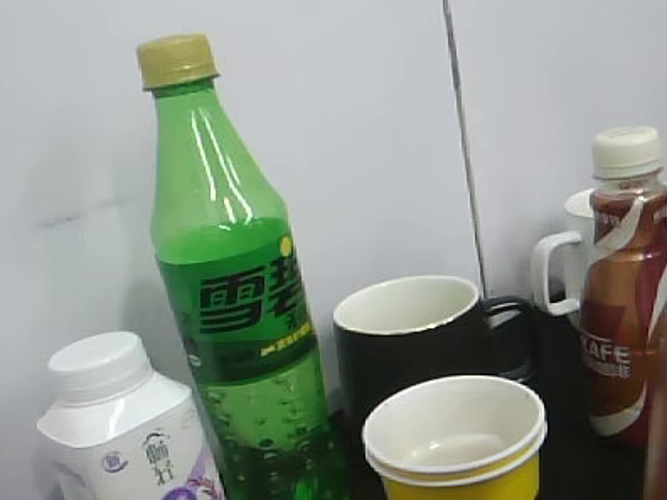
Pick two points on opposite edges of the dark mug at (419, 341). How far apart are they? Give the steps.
Physical size ~ 11.6 cm
Edges: (339, 364), (531, 309)
Size in pixels = sqrt((531 - 339)**2 + (364 - 309)**2) = 200 px
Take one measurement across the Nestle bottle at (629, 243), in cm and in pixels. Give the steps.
Physical size ~ 15.9 cm
Edges: (615, 438), (639, 126)
Size in pixels = sqrt((639 - 615)**2 + (438 - 126)**2) = 313 px
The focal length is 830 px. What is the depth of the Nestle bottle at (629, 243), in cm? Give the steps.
Depth = focal length * physical size / size in pixels = 830 * 15.9 / 313 = 42.2 cm
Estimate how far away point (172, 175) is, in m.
0.353
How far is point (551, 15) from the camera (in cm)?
59.4
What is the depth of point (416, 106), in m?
0.530
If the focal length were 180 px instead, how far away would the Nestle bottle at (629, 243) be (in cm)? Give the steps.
Depth = focal length * physical size / size in pixels = 180 * 15.9 / 313 = 9.1 cm
